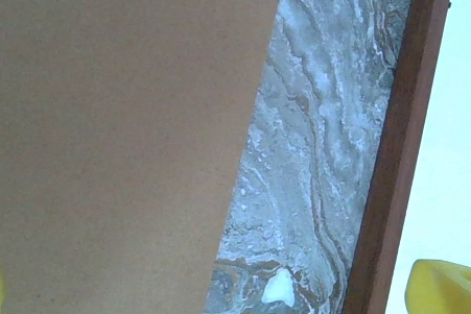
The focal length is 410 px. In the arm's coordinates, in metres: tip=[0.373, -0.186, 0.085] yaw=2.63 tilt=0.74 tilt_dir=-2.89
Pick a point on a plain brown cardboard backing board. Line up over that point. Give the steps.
Plain brown cardboard backing board: pixel (64, 34)
Going straight down, the gripper lands at: (102, 230)
Error right in the image ≈ -0.015 m
Error up in the image ≈ 0.070 m
Image right, in the arm's axes = (cos(yaw), sin(yaw)) = (cos(2.63), sin(2.63)) = (-0.872, 0.490)
Image up, in the arm's axes = (-sin(yaw), cos(yaw)) = (-0.490, -0.872)
Move = error right × image right + error up × image up = -0.015 × (-0.872, 0.490) + 0.070 × (-0.490, -0.872) = (-0.021, -0.068) m
Target = tip + move = (0.373, -0.186) + (-0.021, -0.068) = (0.352, -0.254) m
Distance to move = √((-0.021)² + (-0.068)²) = 0.071 m
Lined up before the move (within 0.02 m)? 0.071 ≥ 0.02, so no
